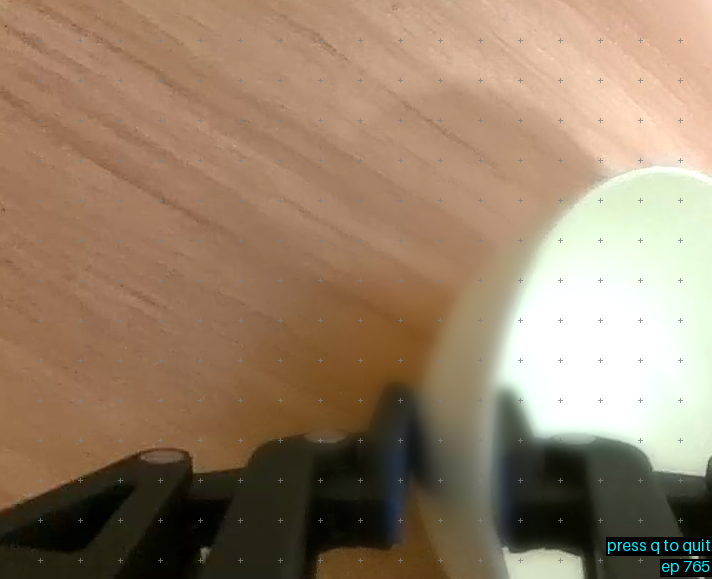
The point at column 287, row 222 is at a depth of 17.1 centimetres.
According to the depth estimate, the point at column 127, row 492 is 8.7 centimetres from the camera.
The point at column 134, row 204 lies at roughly 15.5 centimetres from the camera.
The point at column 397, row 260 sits 18.3 centimetres from the camera.
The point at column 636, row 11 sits 23.9 centimetres from the camera.
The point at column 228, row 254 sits 16.3 centimetres from the camera.
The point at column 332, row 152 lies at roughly 17.8 centimetres from the camera.
